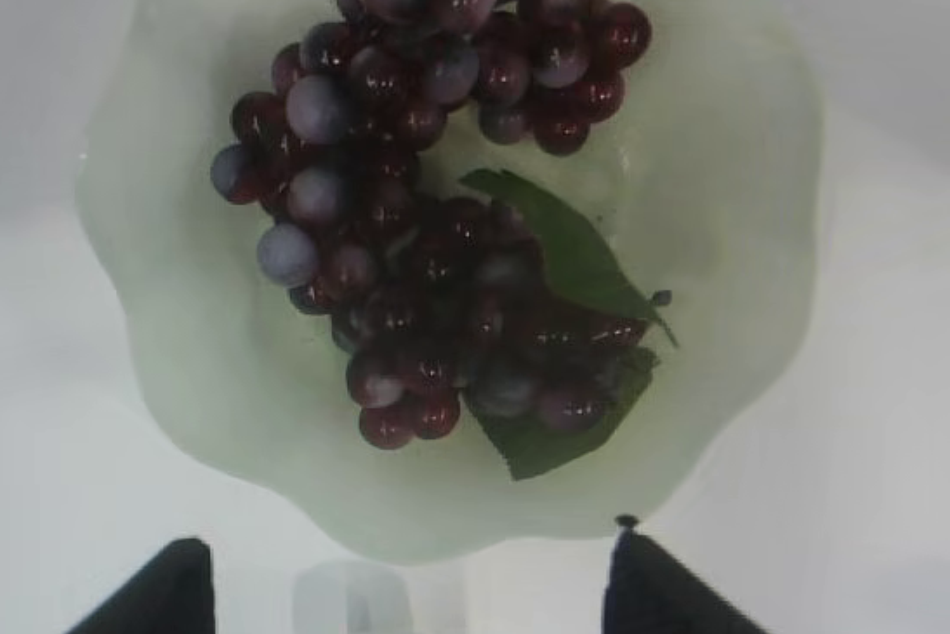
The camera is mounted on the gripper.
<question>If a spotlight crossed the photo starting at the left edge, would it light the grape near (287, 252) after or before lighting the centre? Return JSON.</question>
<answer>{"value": "before"}</answer>
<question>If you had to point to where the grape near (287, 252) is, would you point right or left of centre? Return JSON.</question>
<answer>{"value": "left"}</answer>
